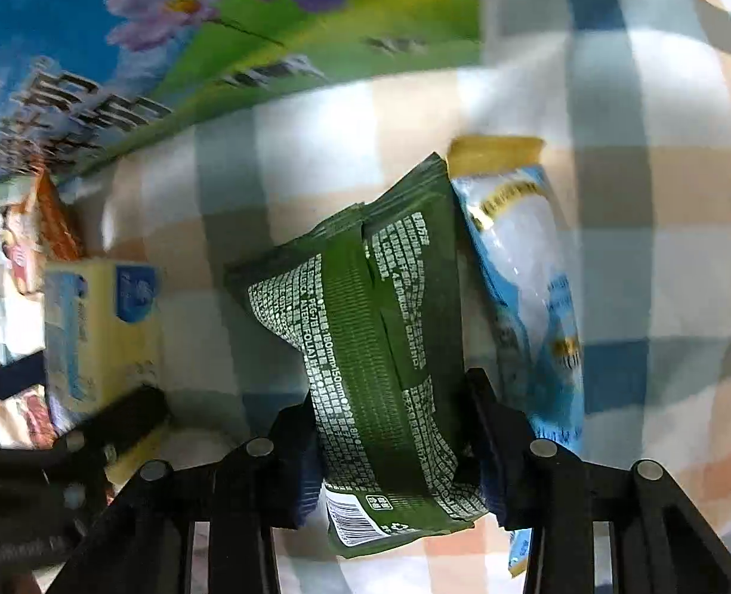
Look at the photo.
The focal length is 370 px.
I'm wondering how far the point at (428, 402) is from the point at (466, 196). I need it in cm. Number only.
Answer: 5.1
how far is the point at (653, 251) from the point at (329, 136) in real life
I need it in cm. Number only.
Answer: 10.1
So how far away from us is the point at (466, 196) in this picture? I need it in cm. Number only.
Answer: 8.7
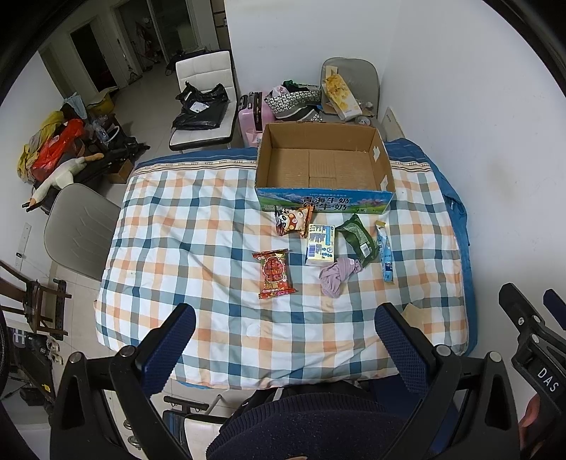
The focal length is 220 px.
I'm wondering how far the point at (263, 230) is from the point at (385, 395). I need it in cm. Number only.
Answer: 65.5
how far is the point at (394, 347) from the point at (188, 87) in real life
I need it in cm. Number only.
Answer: 163.1
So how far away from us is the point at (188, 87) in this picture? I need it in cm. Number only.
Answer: 109.0
